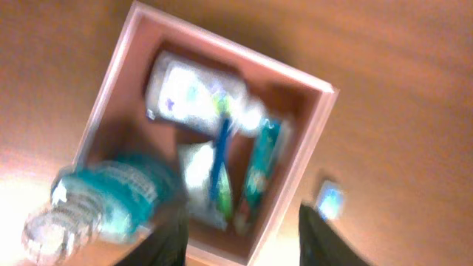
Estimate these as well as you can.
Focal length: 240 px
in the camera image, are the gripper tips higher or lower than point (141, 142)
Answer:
lower
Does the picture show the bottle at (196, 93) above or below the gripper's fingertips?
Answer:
above
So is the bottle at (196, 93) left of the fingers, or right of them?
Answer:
left
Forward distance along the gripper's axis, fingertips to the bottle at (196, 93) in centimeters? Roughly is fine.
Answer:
about 18 centimetres
